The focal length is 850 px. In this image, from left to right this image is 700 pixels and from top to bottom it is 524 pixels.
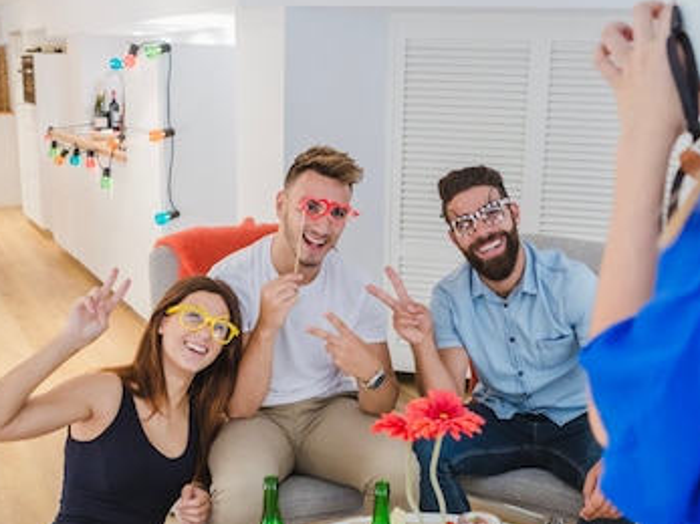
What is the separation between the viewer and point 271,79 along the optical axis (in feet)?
12.2

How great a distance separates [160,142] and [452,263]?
1.56m

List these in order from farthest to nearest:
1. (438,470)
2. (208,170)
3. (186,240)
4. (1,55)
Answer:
(1,55)
(208,170)
(186,240)
(438,470)

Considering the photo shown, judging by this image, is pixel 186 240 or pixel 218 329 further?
pixel 186 240

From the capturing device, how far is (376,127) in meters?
3.82

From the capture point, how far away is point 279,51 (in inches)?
143

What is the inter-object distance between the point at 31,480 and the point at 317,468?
1379 millimetres

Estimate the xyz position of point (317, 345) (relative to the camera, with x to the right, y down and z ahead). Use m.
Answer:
(-0.09, 0.24, 2.43)

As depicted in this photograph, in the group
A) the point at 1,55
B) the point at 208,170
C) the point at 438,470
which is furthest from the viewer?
the point at 1,55

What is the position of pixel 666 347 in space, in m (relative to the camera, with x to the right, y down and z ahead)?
(0.21, 0.06, 0.55)

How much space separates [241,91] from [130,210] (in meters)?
1.28

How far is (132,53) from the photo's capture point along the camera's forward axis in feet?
14.9

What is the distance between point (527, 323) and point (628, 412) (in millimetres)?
1817

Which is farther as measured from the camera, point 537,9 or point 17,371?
point 537,9

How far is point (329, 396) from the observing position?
2.46 m

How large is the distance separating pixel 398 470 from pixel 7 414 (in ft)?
3.11

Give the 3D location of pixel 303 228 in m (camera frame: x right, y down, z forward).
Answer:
(-0.13, -0.09, 2.36)

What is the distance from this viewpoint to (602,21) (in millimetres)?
3448

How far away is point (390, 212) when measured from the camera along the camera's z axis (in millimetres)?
3905

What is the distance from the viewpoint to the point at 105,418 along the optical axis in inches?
73.0

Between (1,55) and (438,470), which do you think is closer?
(438,470)

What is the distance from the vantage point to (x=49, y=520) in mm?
2845

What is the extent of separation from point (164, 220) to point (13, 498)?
162 cm
